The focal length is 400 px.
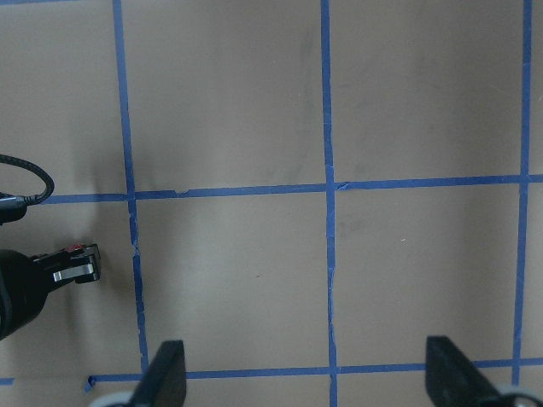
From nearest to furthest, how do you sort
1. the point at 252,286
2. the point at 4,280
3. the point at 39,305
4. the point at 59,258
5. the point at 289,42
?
the point at 4,280
the point at 39,305
the point at 59,258
the point at 289,42
the point at 252,286

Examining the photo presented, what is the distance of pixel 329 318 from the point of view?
0.499m

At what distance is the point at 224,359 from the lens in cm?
50.6

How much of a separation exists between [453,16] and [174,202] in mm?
397

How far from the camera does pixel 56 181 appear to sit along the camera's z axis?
486 mm

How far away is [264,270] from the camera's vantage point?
0.494 m

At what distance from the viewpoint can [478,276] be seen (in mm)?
492

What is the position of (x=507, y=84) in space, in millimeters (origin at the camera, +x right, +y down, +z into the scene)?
(280, -141, 467)

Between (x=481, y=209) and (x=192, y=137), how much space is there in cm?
36.2

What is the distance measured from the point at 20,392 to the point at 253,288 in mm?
337

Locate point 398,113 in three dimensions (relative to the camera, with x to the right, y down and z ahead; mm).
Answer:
(151, -107, 473)

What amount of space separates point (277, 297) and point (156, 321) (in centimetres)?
15.7

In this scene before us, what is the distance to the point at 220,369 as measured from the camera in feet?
1.663

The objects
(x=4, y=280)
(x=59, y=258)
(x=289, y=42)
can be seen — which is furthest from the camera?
(x=289, y=42)

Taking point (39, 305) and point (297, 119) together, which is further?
point (297, 119)

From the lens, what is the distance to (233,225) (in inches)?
19.26

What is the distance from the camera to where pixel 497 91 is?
1.536 feet

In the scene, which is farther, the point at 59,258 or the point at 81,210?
the point at 81,210

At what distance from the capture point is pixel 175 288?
49.7 centimetres

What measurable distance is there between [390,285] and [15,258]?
0.407 meters

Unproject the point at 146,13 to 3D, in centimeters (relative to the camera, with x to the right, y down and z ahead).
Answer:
(-14.7, -22.3, 46.5)

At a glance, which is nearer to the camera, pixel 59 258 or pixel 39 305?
pixel 39 305

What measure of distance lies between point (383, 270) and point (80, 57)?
448 mm
